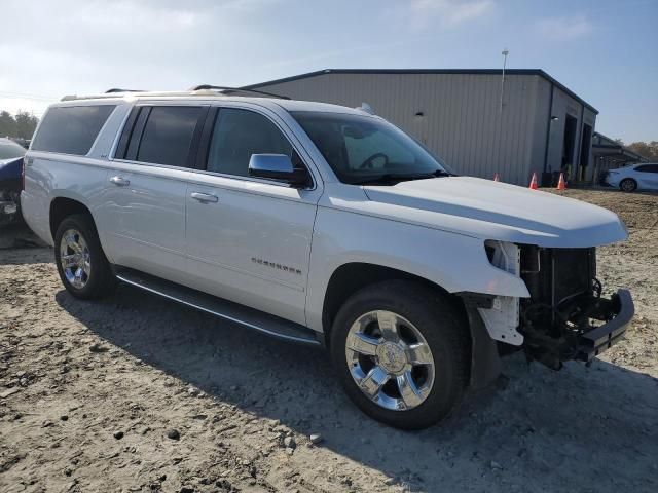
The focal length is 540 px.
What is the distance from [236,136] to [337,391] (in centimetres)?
198

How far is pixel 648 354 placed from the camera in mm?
4418

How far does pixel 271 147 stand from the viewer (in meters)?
3.81

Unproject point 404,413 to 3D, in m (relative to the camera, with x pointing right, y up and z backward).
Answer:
(0.43, -0.96, -3.12)

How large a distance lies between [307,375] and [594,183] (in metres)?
32.4

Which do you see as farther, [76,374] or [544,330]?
[76,374]

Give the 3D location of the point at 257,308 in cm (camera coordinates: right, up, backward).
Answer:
(-50, -44, -383)

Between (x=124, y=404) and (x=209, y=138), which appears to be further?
(x=209, y=138)

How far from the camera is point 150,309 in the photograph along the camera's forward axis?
206 inches

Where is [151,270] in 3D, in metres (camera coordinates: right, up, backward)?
(-1.50, -0.20, -4.58)

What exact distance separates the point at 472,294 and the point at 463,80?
77.3ft

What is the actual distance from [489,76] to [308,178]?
74.6ft

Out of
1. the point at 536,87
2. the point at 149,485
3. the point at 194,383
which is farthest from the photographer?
the point at 536,87

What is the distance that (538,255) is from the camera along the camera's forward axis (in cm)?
284

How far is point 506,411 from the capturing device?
349 cm

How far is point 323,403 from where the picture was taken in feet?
11.5

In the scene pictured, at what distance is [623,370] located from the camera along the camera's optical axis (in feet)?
13.6

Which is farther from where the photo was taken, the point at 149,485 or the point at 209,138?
the point at 209,138

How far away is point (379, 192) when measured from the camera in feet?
10.6

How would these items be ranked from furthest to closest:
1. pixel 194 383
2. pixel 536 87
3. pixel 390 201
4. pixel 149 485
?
pixel 536 87
pixel 194 383
pixel 390 201
pixel 149 485

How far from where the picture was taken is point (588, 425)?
3.35 meters

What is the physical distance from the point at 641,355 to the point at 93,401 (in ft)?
13.6

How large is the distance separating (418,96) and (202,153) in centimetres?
2284
